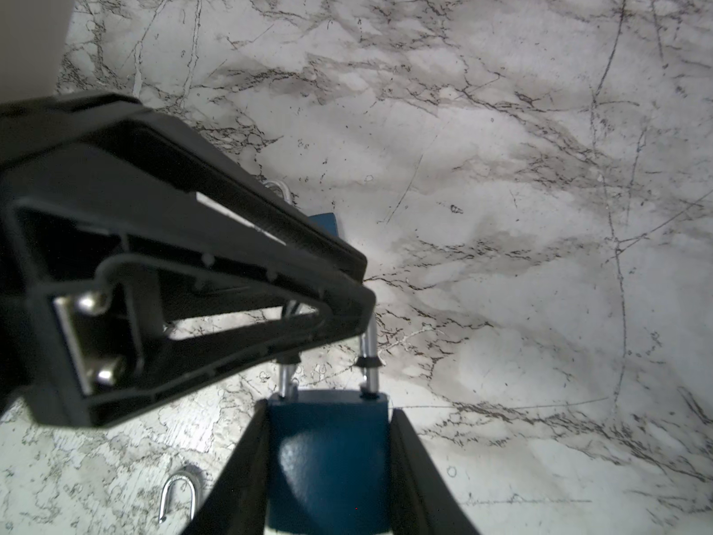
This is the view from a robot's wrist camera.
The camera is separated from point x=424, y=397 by 194 millimeters.
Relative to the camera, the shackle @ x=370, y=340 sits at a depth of 100 millimeters.
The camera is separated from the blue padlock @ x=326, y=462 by 85 millimeters.
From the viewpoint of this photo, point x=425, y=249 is 208 millimeters away.
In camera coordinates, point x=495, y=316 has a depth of 199 millimeters.
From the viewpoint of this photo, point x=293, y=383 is 94 millimeters away.
